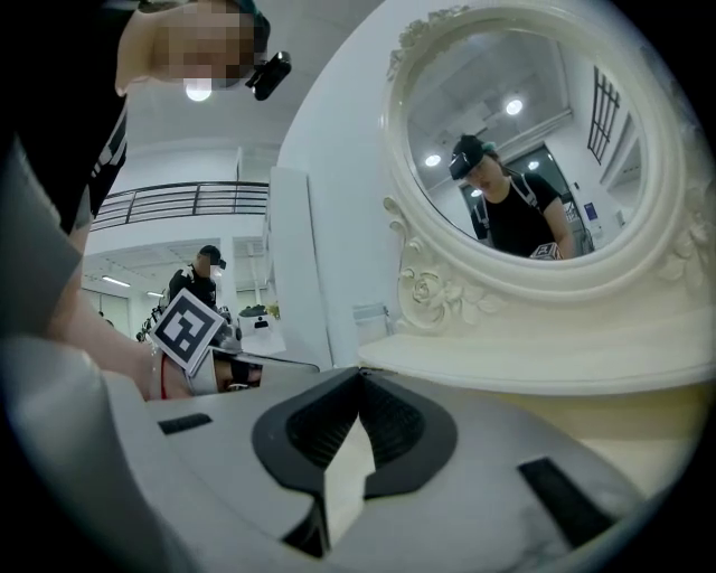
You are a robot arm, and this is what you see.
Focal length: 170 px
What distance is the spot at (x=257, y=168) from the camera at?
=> 3.41 metres.
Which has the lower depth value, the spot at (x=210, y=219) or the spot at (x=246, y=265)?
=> The spot at (x=210, y=219).
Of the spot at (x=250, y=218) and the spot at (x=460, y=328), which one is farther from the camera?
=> The spot at (x=250, y=218).
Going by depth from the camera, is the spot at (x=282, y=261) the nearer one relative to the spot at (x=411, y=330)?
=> No.
